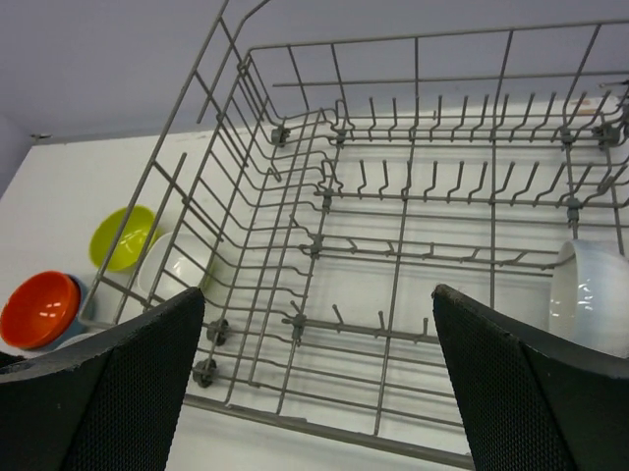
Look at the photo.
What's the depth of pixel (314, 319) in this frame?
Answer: 48.0 cm.
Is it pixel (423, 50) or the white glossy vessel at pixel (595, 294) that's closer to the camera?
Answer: The white glossy vessel at pixel (595, 294).
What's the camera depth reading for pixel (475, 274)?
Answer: 45.4 cm.
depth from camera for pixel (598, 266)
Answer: 30.8 cm.
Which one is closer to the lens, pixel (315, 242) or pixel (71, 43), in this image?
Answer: Pixel (315, 242).
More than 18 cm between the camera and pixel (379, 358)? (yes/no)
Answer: Yes.
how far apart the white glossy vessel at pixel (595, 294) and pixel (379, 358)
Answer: 22.5 cm.
